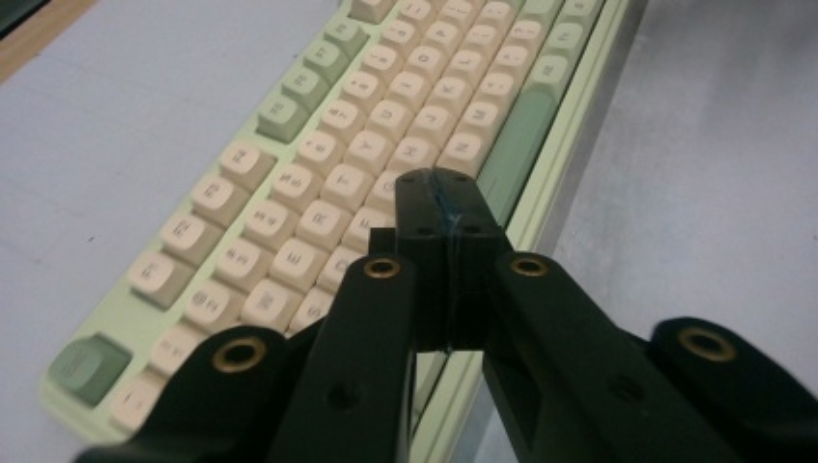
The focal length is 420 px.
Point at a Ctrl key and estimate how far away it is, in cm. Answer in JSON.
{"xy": [91, 361], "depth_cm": 14.2}
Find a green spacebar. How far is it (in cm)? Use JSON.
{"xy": [512, 157], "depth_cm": 16.8}
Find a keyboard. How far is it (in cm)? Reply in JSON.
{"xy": [450, 83], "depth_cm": 19.0}
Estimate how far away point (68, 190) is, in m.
0.237
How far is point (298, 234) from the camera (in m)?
0.164
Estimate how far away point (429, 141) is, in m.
0.178
